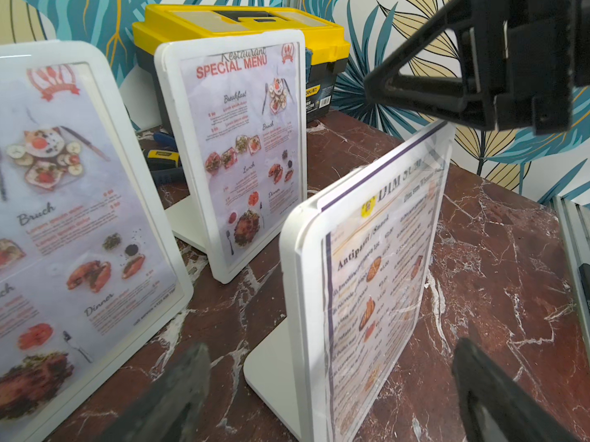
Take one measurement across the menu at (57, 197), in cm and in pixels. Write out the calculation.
Real size: about 20.8 cm
Endpoints: (57, 65), (57, 395)
Size in pixels = 395 - 65 = 330 px
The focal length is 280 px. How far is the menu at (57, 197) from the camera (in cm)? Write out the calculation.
Depth = focal length * real size / size in pixels = 280 * 20.8 / 330 = 17.6 cm
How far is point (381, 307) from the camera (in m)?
0.19
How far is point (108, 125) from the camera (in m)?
0.19
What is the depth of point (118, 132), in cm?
19.3
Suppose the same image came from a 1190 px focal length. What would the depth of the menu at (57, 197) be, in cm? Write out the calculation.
Depth = focal length * real size / size in pixels = 1190 * 20.8 / 330 = 75.0 cm
